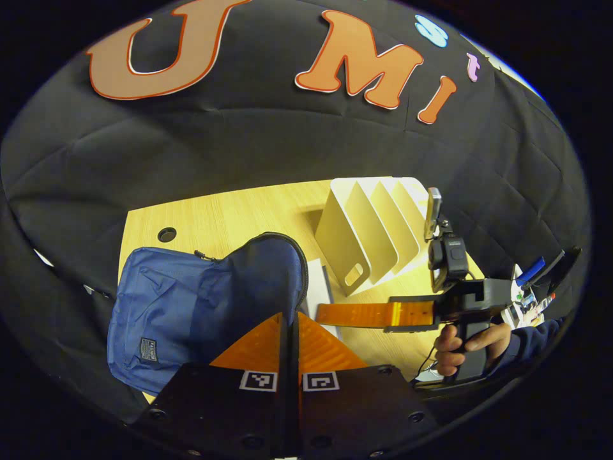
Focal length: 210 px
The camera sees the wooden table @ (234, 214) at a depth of fifty-seven centimetres.
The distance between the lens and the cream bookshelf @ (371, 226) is forty-seven centimetres.
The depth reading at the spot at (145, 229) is forty-six centimetres.
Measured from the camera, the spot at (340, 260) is forty-eight centimetres away.
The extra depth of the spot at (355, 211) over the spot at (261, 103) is fifteen centimetres.
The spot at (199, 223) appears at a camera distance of fifty-two centimetres.
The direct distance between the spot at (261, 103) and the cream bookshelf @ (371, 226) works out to forty-one centimetres.
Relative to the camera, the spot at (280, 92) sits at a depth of thirty-six centimetres.
